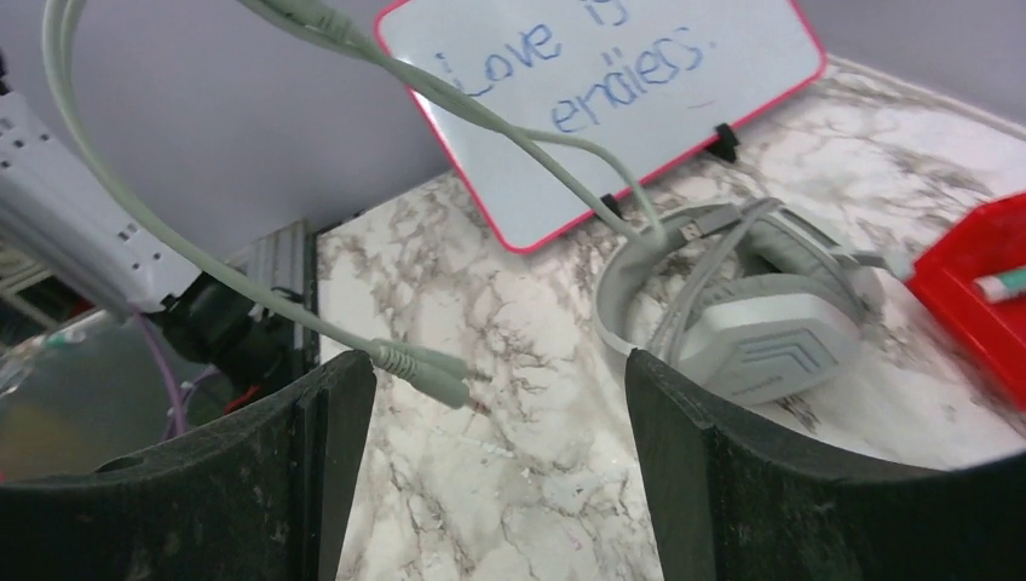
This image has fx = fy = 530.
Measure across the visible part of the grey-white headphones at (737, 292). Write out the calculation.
Actual span ≈ 20.7 cm
Endpoints: (624, 244), (859, 344)
Span in pixels = √((859 - 624)² + (344 - 244)²) = 255 px
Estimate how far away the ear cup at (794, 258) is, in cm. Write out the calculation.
Actual span ≈ 8.4 cm
Endpoints: (750, 230), (858, 299)
Span in pixels = √((858 - 750)² + (299 - 230)²) = 128 px
Distance from the camera = focal length · actual span / span in pixels = 530 · 8.4 / 128 = 34.8 cm
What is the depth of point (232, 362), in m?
0.55
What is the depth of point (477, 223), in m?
0.66
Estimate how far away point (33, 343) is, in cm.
81.3
